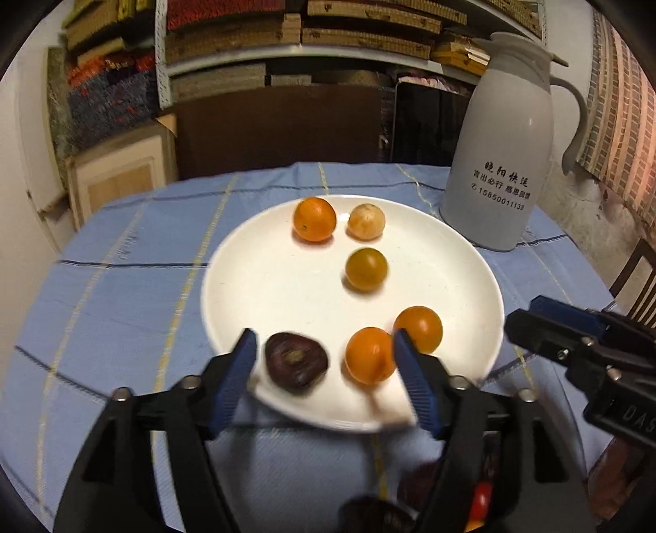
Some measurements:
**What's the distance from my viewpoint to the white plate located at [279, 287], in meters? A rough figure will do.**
0.23 m

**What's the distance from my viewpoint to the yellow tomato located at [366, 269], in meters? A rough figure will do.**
0.21 m

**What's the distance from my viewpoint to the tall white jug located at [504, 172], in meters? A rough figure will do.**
0.23 m

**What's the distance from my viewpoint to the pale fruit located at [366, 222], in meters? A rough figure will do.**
0.26 m

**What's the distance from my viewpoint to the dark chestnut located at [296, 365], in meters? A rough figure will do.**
0.14 m

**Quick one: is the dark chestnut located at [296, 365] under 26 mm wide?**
no

